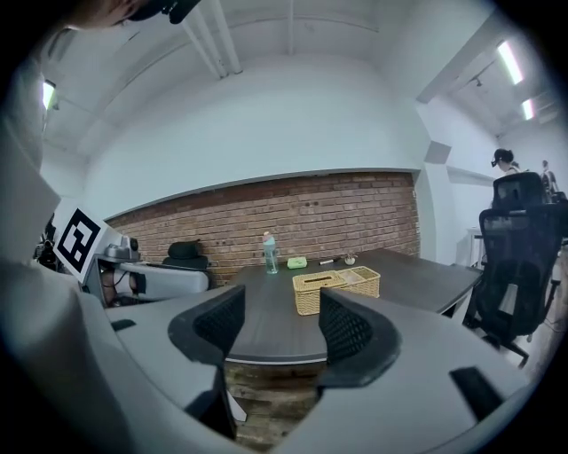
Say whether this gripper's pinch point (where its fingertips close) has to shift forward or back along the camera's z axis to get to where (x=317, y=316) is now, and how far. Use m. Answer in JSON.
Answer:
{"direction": "forward", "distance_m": 0.273}

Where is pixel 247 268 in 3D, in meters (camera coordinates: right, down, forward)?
(-0.284, 0.348, 1.003)

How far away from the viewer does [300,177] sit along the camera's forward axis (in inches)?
41.23

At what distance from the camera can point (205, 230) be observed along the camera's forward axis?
3.547 ft

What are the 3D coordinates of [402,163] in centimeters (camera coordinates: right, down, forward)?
(103.4, -52.5, 87.5)

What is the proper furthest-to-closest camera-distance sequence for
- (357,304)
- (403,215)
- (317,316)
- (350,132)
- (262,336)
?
(403,215)
(350,132)
(317,316)
(262,336)
(357,304)

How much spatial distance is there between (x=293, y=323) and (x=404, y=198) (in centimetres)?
140.2

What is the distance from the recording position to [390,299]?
366 mm

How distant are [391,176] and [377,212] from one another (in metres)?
0.400

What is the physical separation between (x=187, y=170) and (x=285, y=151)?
0.824 m

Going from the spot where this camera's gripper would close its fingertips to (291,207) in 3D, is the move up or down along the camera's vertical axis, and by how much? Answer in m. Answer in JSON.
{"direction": "up", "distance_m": 0.180}

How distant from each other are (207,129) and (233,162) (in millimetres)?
454

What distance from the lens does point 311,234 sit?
1.042m

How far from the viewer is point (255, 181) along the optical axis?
3.236 feet

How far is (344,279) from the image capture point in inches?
16.95

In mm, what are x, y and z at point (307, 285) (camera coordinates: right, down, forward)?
(80, 206, 417)

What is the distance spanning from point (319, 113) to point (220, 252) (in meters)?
1.454

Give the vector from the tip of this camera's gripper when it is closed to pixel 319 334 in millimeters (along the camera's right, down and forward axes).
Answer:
(105, 251, 192)

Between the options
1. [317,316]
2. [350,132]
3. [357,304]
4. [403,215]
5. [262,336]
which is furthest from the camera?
[403,215]

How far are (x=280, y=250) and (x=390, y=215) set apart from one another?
40.21 inches

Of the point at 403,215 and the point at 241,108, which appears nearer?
the point at 241,108

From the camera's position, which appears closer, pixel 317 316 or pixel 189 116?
pixel 317 316

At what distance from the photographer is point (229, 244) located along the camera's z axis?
1071 millimetres

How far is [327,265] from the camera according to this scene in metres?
0.848

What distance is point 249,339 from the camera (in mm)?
304

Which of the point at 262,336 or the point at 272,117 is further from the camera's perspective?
the point at 272,117

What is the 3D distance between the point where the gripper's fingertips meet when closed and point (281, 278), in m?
0.688
